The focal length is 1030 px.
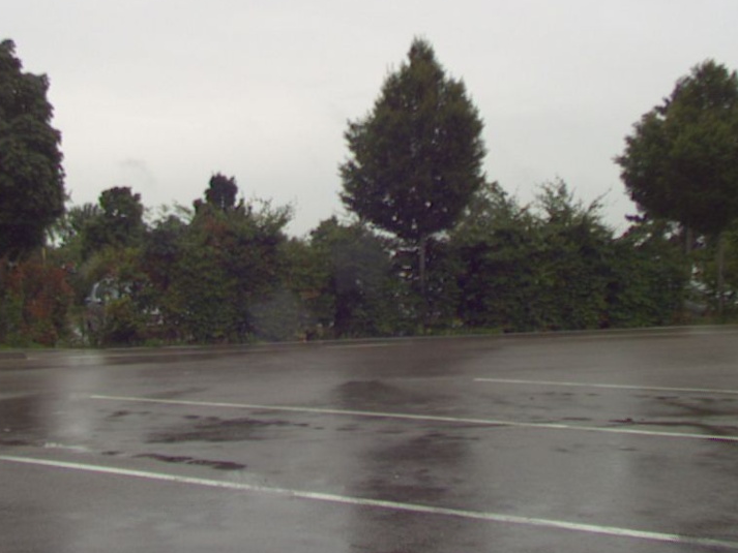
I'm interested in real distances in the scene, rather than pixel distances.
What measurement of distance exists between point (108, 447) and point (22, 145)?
6991mm

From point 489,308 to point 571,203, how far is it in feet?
11.9

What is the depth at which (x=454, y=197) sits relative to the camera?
22.9 metres

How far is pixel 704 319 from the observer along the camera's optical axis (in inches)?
1022

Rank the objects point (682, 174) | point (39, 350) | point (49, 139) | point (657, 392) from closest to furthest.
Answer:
1. point (657, 392)
2. point (39, 350)
3. point (49, 139)
4. point (682, 174)

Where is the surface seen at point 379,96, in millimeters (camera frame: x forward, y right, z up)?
(23716, 209, 4000)

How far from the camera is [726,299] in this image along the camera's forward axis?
26.0 metres

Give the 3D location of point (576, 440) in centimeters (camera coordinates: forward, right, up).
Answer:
(893, 172, -135)

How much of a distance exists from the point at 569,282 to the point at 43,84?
1319 cm

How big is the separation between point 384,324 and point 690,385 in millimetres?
9883

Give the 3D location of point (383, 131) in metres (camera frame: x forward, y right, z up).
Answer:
(22.70, 0.29, 3.10)

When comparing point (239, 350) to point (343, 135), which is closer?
point (239, 350)

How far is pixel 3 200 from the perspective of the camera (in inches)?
892

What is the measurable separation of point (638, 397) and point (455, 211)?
38.0 ft

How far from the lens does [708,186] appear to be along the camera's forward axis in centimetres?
2507

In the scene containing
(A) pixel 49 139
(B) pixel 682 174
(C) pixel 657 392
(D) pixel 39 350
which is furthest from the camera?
(B) pixel 682 174

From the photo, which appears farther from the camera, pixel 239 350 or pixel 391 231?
pixel 391 231

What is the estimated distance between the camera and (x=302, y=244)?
2292cm

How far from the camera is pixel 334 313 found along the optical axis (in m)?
22.7

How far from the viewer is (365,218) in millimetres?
23411

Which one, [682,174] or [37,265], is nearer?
[37,265]

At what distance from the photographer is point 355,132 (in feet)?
79.8

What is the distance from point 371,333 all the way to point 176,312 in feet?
14.0
